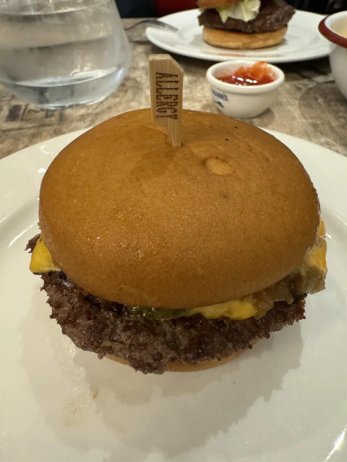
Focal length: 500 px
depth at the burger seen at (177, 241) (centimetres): 18.5
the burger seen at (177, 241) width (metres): 0.118
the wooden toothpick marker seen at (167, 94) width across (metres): 0.012
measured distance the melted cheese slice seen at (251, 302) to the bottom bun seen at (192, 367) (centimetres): 4.5
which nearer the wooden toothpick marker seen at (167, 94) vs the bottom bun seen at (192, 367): wooden toothpick marker
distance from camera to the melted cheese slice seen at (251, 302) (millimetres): 204
